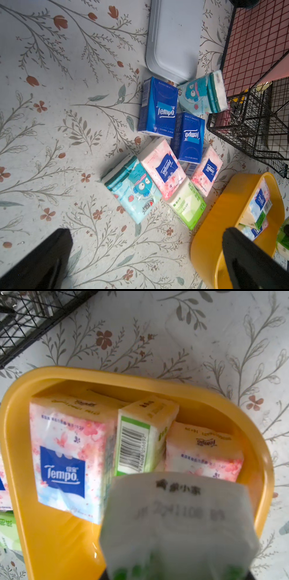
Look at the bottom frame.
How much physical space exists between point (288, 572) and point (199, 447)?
178 mm

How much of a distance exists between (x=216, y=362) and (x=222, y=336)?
0.018 m

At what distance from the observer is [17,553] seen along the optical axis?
33.1 centimetres

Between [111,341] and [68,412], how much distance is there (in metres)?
0.073

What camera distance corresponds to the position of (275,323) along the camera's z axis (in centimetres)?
12.1

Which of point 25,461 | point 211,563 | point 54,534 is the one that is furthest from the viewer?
point 54,534

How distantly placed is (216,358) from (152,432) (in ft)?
0.255

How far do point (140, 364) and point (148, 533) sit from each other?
13.1 cm

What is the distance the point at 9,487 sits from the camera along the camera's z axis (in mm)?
155

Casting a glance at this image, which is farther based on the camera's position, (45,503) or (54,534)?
(54,534)

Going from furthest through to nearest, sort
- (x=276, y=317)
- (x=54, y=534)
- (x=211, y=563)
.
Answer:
(x=54, y=534), (x=276, y=317), (x=211, y=563)

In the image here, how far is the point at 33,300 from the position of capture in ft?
0.552

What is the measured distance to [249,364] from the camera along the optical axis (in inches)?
5.34

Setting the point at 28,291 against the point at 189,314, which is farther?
the point at 28,291

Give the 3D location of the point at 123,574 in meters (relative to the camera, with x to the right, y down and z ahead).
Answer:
(-0.006, 0.040, 0.066)

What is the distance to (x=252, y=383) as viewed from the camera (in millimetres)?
139

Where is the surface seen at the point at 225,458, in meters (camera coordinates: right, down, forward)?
(0.052, 0.013, 0.120)

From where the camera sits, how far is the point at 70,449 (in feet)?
0.442

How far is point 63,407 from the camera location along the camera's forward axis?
0.132 meters

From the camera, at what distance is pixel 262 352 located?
130 millimetres

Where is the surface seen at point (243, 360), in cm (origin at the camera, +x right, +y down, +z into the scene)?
(7.4, -5.3, 13.6)

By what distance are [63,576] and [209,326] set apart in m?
0.252

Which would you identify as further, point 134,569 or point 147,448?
point 147,448
